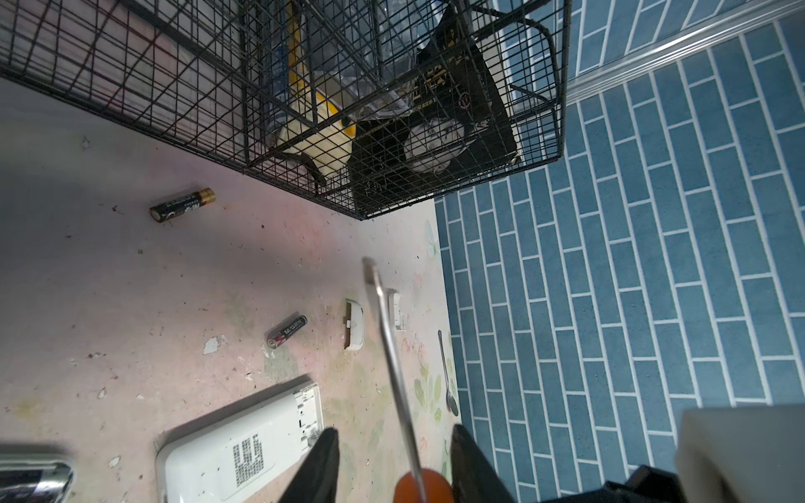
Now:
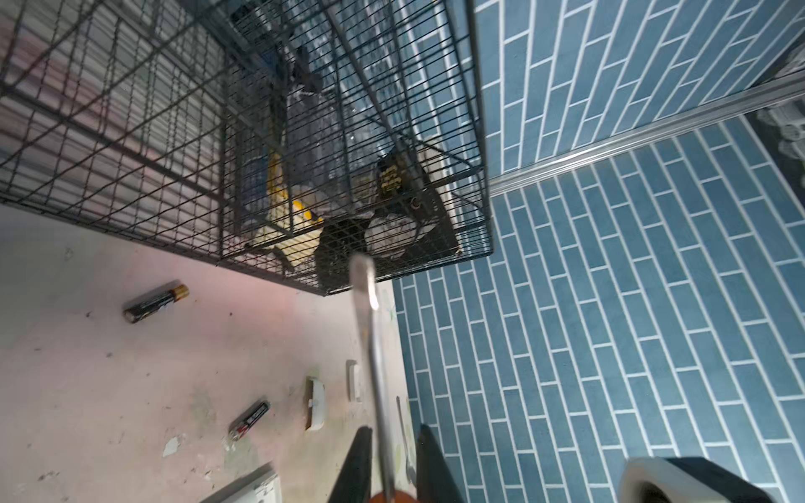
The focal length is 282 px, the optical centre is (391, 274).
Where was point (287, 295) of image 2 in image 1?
[321, 214]
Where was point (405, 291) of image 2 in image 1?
[450, 227]
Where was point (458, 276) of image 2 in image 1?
[511, 207]
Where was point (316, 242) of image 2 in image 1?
[347, 152]
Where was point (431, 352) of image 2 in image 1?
[476, 290]
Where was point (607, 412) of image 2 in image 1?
[682, 358]
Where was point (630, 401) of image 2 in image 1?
[716, 349]
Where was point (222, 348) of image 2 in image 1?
[256, 259]
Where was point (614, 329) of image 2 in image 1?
[708, 266]
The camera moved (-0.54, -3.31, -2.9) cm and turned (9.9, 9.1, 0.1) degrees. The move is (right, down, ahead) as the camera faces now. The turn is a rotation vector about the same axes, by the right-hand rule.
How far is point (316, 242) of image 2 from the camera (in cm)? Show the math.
Match in image 1: (347, 152)
Lens distortion: small, but non-square pixels can throw off triangulation
Depth by eye: about 32.3 cm
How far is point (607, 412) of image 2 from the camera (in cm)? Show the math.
Match in image 1: (682, 358)
Lens distortion: small, but non-square pixels can throw off triangulation
Depth by eye: about 58.1 cm
